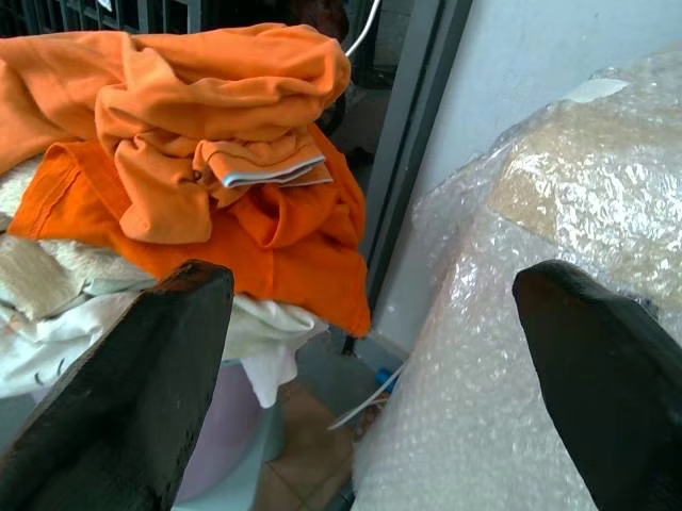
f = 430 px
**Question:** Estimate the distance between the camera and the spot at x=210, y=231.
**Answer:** 298 millimetres

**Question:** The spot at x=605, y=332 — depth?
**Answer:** 71 millimetres

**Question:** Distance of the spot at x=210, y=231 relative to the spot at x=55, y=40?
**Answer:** 164 millimetres

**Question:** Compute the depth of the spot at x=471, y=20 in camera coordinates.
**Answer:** 721 millimetres

